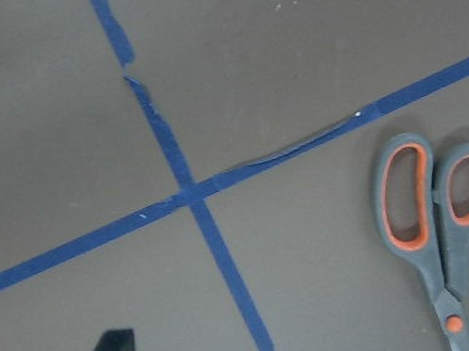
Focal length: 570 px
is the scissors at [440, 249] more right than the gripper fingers Yes.
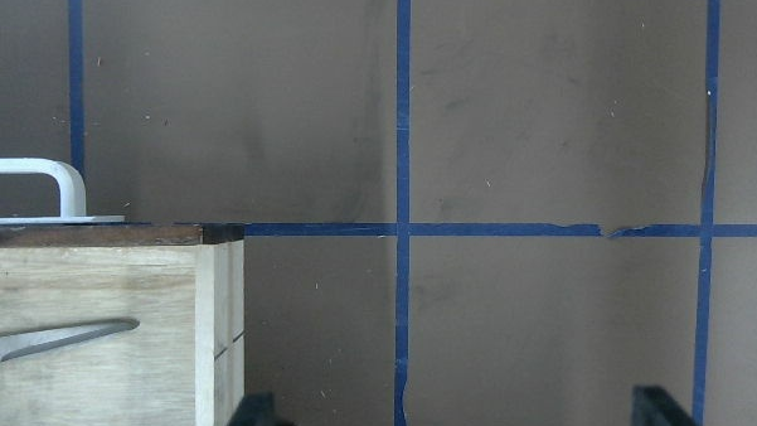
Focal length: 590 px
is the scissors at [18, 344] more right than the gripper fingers No.
